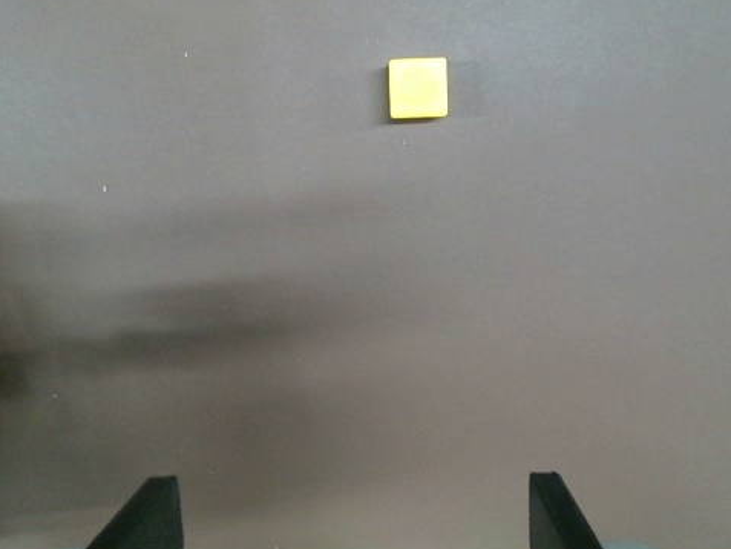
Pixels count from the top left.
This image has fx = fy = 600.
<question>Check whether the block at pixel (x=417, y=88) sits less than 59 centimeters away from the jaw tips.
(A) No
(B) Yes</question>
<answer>(B)</answer>
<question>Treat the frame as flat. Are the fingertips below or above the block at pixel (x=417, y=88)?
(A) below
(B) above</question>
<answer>(A)</answer>
